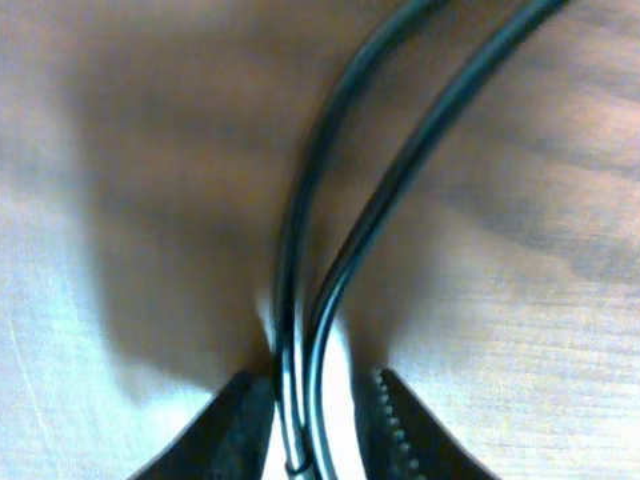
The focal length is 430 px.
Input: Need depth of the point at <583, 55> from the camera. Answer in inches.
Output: 3.1
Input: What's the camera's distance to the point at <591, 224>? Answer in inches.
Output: 3.6
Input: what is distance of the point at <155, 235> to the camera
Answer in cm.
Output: 8.2
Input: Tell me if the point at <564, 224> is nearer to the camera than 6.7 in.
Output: Yes
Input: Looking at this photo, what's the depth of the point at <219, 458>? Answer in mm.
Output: 62
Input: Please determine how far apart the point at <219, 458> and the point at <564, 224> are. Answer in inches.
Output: 3.1
